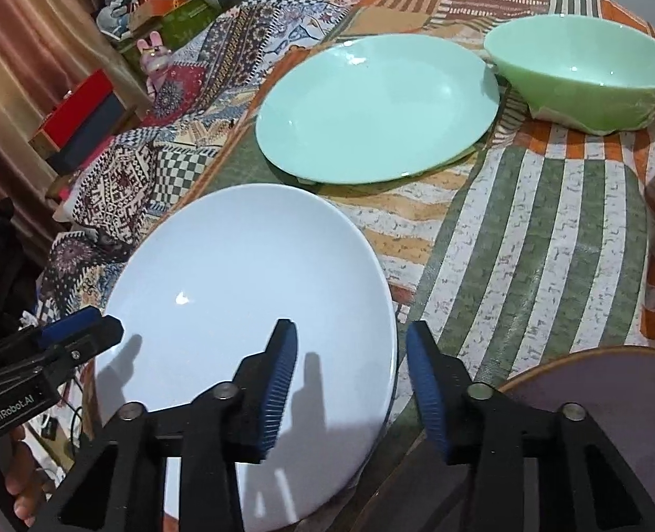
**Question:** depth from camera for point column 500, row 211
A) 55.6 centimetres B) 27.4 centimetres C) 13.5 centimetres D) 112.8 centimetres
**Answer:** C)

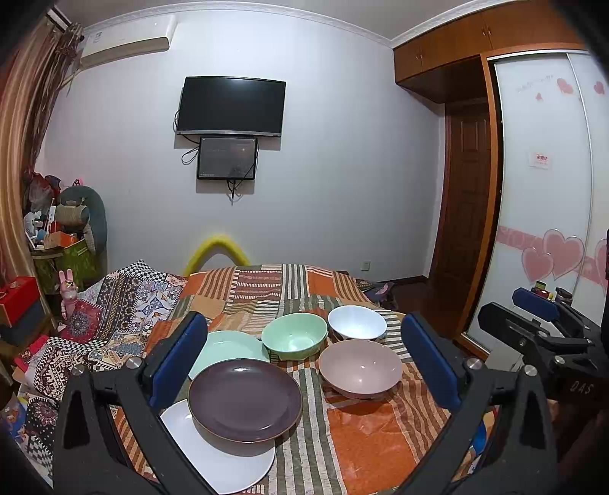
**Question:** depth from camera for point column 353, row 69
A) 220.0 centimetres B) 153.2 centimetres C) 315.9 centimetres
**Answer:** B)

